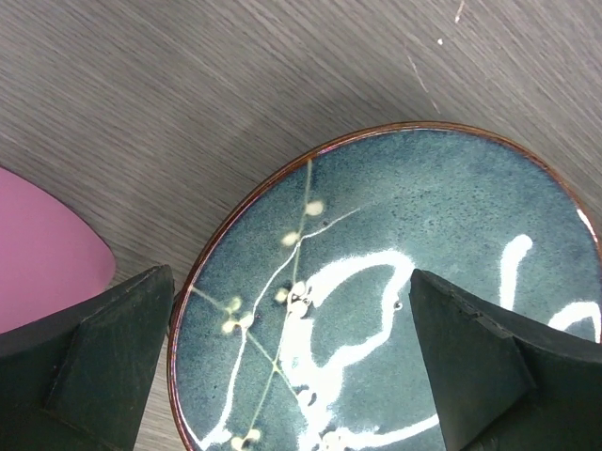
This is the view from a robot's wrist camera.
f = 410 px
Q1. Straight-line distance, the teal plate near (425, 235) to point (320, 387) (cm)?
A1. 9.2 cm

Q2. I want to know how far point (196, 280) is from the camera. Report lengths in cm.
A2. 15.6 cm

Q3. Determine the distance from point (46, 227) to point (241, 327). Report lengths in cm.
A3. 10.5 cm

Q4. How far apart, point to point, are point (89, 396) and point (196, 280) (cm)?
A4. 7.0 cm

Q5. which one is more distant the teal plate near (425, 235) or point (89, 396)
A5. The teal plate near (425, 235)

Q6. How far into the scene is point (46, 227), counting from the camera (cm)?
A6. 19.0 cm

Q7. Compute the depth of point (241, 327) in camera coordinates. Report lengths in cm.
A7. 18.0 cm

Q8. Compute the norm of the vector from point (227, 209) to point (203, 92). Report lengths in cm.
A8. 6.0 cm

